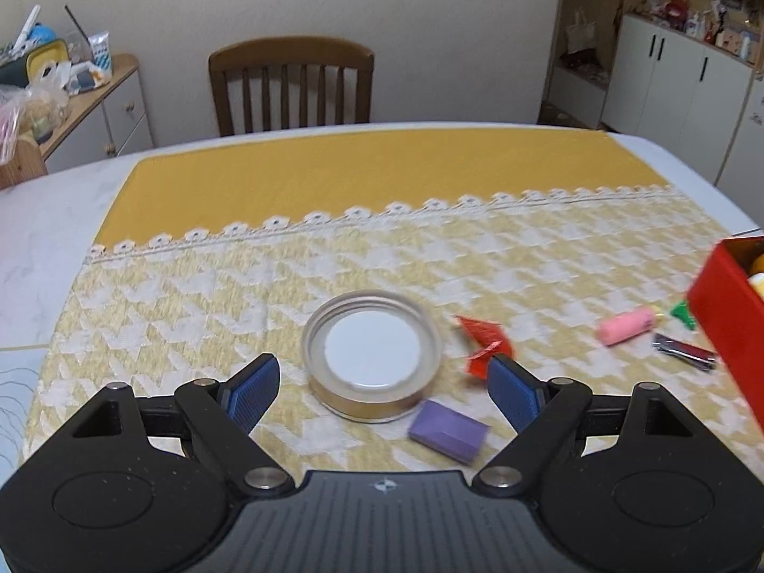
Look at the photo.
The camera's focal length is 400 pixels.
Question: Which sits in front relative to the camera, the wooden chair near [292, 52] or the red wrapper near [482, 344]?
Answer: The red wrapper, it seems.

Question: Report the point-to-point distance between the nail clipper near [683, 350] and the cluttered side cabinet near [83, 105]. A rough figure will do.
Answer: Somewhere around 37 in.

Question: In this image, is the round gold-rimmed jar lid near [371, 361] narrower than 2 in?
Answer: Nope

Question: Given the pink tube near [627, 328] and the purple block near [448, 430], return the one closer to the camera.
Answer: The purple block is closer to the camera.

